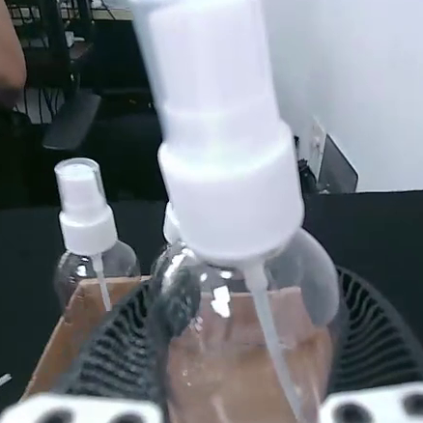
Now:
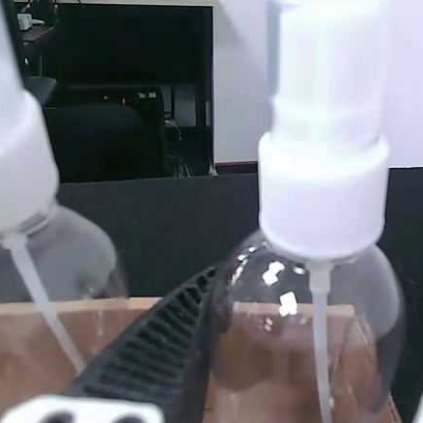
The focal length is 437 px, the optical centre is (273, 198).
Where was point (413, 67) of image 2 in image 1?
[406, 90]
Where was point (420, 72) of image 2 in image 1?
[412, 96]
